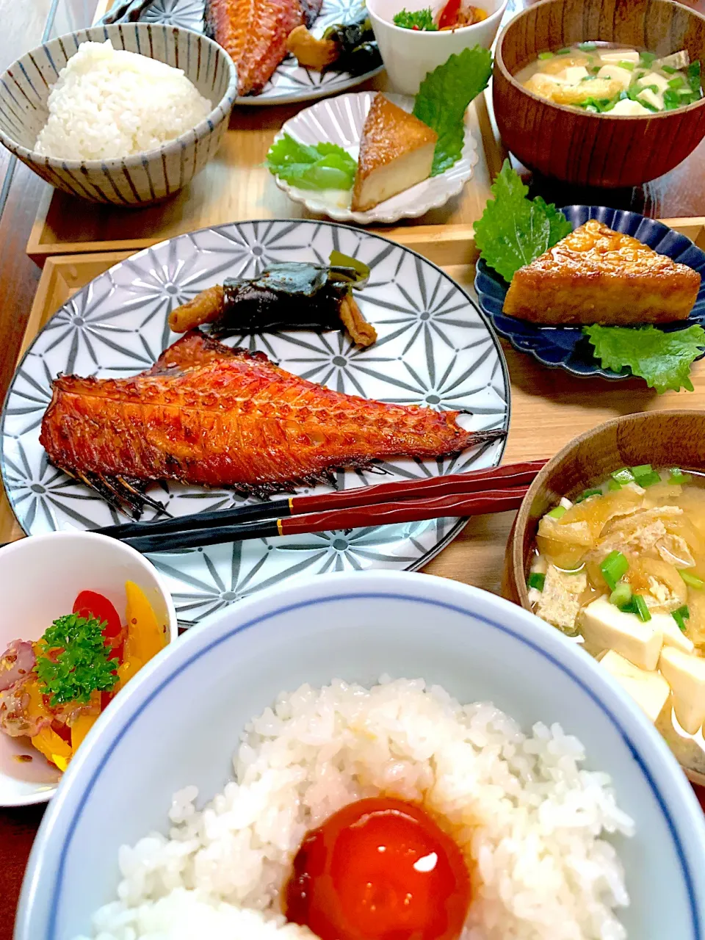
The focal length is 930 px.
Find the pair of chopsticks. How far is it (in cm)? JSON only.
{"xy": [341, 510], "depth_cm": 37.5}
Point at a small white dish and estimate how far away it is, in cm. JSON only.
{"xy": [348, 136], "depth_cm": 53.1}
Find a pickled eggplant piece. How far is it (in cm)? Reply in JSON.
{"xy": [282, 301], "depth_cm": 44.7}
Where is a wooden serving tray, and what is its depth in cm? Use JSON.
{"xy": [237, 193], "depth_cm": 52.3}
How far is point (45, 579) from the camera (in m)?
0.356
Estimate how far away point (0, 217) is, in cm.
52.7
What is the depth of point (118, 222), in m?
0.509
